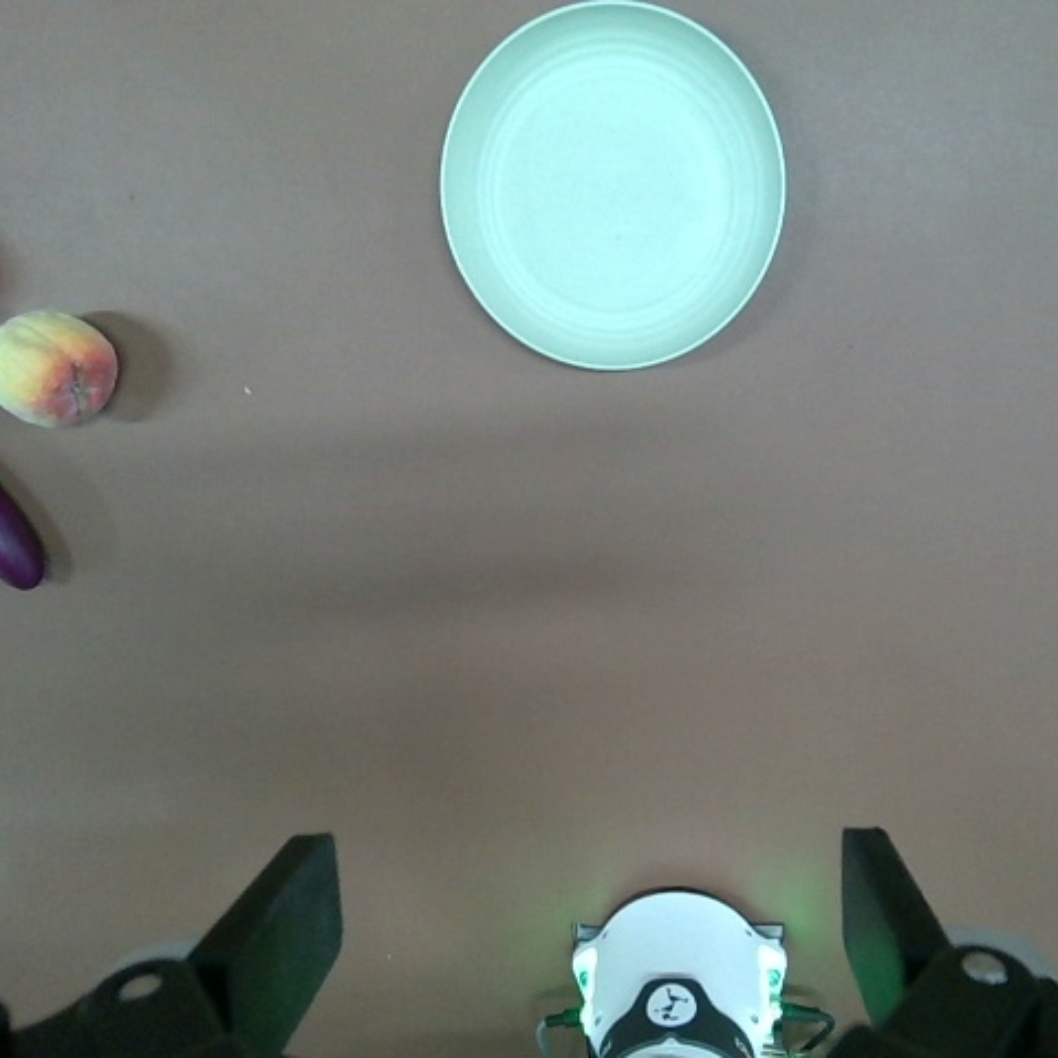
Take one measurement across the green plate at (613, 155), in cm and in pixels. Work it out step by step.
Physical size ≈ 22.4 cm
Opposite edges: (441, 185), (783, 185)
Size in pixels = 783 - 441 = 342 px
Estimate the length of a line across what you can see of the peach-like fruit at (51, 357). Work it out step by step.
Physical size ≈ 7.5 cm
Opposite edges: (22, 417), (72, 318)
Size in pixels = √((72 - 22)² + (417 - 318)²) = 111 px
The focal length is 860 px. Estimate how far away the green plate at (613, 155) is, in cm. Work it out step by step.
Depth = focal length · physical size / size in pixels = 860 · 22.4 / 342 = 56.3 cm
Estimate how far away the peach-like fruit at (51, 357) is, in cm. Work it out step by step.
Depth = focal length · physical size / size in pixels = 860 · 7.5 / 111 = 58.1 cm
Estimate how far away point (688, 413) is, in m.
0.617
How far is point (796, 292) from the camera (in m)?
0.588
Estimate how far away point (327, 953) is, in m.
0.144
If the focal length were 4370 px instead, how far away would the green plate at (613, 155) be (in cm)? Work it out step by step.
Depth = focal length · physical size / size in pixels = 4370 · 22.4 / 342 = 286.2 cm
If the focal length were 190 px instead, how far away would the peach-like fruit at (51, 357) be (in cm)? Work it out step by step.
Depth = focal length · physical size / size in pixels = 190 · 7.5 / 111 = 12.8 cm
